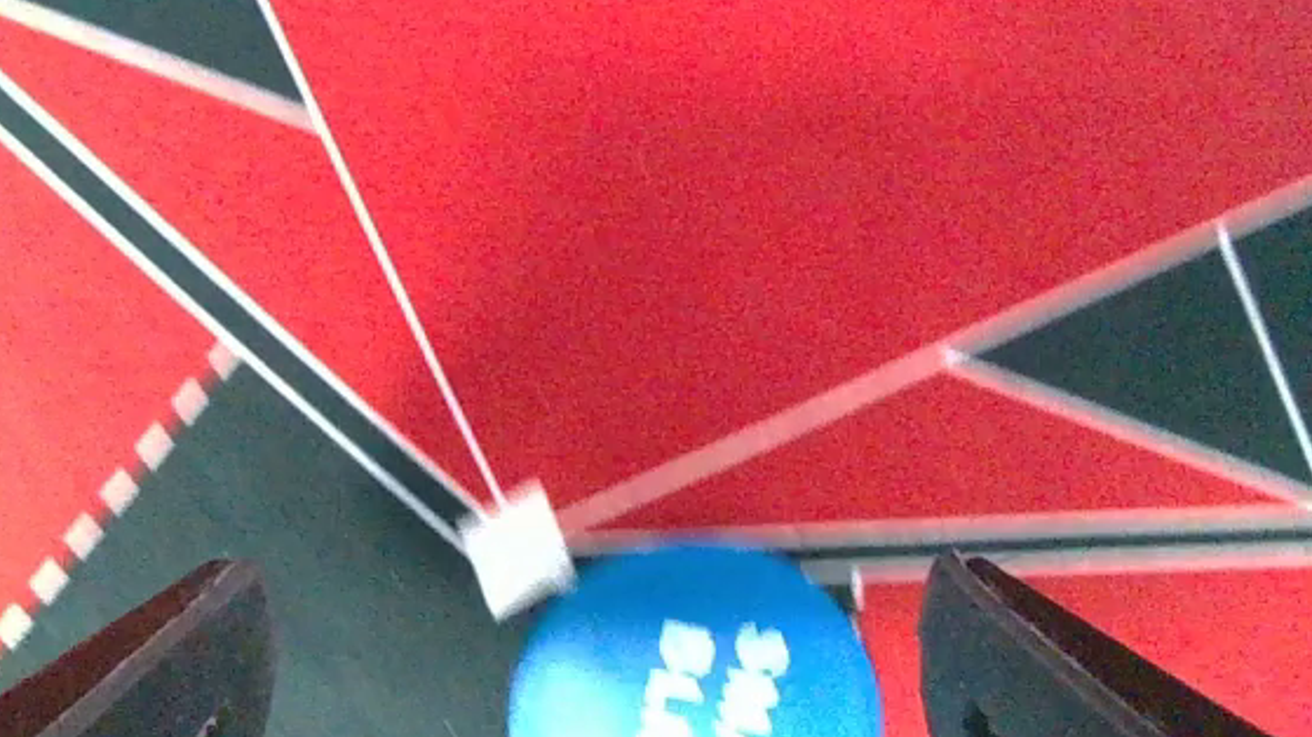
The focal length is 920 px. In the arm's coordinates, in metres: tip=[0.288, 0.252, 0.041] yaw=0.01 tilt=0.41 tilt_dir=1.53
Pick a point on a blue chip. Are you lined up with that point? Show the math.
Blue chip: pixel (695, 705)
Going straight down, the gripper lands at: (590, 543)
Error right in the image ~ 0.013 m
Error up in the image ~ -0.018 m
Image right, in the arm's axes = (cos(yaw), sin(yaw)) = (cos(0.01), sin(0.01)) = (1.000, 0.010)
Image up, in the arm's axes = (-sin(yaw), cos(yaw)) = (-0.010, 1.000)
Move = error right * image right + error up * image up = 0.013 * (1.000, 0.010) + (-0.018) * (-0.010, 1.000) = (0.013, -0.018) m
Goal = tip + move = (0.288, 0.252) + (0.013, -0.018) = (0.301, 0.234) m
Distance to move = sqrt(0.013**2 + (-0.018)**2) = 0.022 m
Lined up (within 0.02 m)? 0.022 >= 0.02, so no
